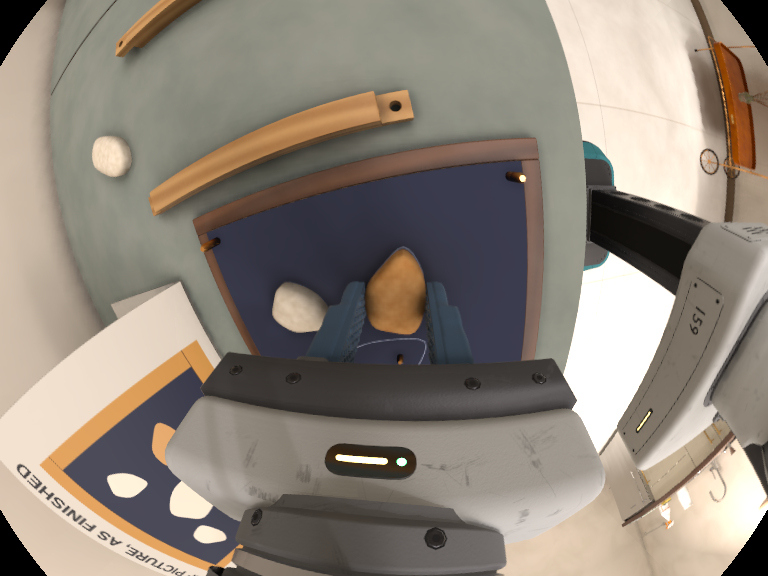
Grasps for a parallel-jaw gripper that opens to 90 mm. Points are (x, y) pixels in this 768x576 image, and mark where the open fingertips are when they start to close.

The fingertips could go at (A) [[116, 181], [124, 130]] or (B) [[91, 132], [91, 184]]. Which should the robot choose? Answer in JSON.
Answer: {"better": "A", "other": "misses"}

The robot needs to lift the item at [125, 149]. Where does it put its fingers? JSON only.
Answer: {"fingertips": [[111, 181], [118, 125]]}

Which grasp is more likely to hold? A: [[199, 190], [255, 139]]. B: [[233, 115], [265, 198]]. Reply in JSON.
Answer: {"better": "B", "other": "too_narrow"}

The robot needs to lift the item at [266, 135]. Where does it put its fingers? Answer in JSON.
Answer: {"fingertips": [[241, 128], [254, 182]]}

